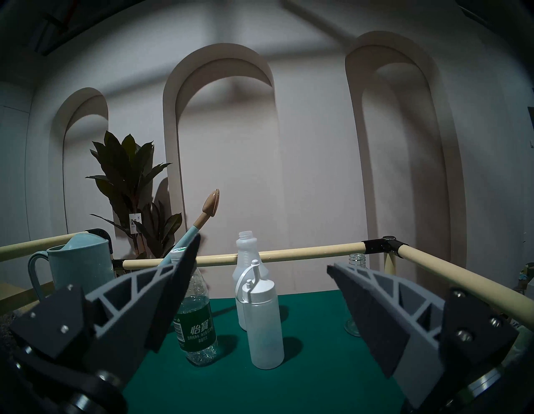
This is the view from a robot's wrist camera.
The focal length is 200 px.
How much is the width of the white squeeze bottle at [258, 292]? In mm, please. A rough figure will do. 49mm
